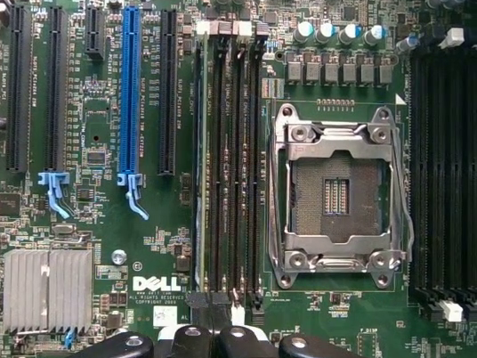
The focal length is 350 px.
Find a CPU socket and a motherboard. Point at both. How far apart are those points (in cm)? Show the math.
CPU socket: at (339, 211), depth ≈ 19.9 cm
Motherboard: at (159, 137), depth ≈ 19.4 cm
Difference across the image ≈ 11.0 cm
Depth difference = 19.9 - 19.4 = 0.5 cm
Total distance = sqrt(difference across the image^2 + depth difference^2) = sqrt(11.0^2 + 0.5^2) = 11.0 cm
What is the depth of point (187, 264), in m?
0.20
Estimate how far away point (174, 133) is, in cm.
19.6
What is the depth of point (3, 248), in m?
0.20
